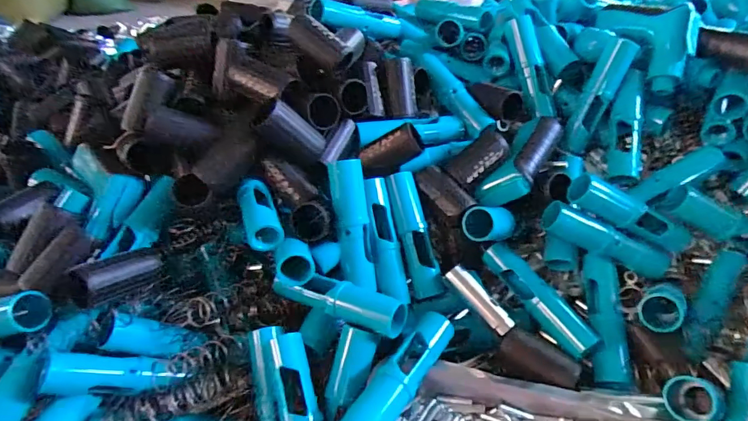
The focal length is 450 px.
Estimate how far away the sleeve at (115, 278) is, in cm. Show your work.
Opposite edges: (67, 290), (163, 264)
True size ~ 7.9 cm
Apparent size = sqrt((163 - 67)**2 + (290 - 264)**2) = 99 px
Distance = focal length * true size / apparent size = 450 * 7.9 / 99 = 35.9 cm
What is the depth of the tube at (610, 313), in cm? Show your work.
Opposite edges: (598, 254), (614, 389)
True size ~ 12.0 cm
Apparent size = sqrt((614 - 598)**2 + (389 - 254)**2) = 136 px
Distance = focal length * true size / apparent size = 450 * 12.0 / 136 = 39.7 cm
